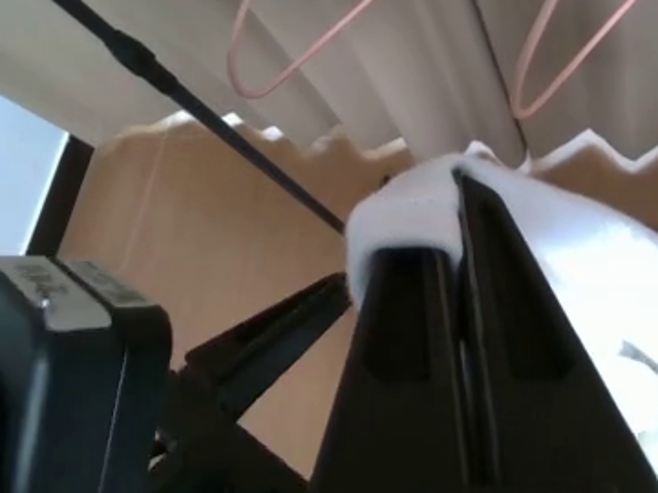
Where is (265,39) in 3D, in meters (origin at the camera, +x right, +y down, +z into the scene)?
(-0.116, -0.400, 1.156)

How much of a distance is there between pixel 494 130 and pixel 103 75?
3.205ft

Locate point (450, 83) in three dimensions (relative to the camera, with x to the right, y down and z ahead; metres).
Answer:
(0.231, -0.306, 1.087)

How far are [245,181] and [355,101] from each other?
540 mm

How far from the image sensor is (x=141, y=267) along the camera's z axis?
1.781m

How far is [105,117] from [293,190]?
957 mm

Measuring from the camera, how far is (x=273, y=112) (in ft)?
4.739

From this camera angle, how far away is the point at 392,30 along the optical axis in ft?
3.232

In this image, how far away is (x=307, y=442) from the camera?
4.435 ft

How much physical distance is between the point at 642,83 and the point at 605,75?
6.8 cm

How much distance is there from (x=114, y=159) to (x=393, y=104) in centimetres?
116.5

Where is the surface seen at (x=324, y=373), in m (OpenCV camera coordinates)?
(-0.002, 0.291, 1.398)

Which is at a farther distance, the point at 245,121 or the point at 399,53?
the point at 245,121

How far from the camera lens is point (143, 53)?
29.19 inches

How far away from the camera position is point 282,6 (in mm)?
1004

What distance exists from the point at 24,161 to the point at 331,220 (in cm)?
111.3

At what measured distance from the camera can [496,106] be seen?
1.047 meters

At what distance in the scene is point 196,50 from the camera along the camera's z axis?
1.273 m

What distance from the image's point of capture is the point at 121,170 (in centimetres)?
195.8

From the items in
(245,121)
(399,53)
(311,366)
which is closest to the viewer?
(399,53)

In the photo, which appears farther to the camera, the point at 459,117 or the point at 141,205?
the point at 141,205

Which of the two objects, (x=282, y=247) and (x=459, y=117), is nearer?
(x=459, y=117)

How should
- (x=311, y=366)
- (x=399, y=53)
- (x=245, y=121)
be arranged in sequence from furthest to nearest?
(x=245, y=121), (x=311, y=366), (x=399, y=53)
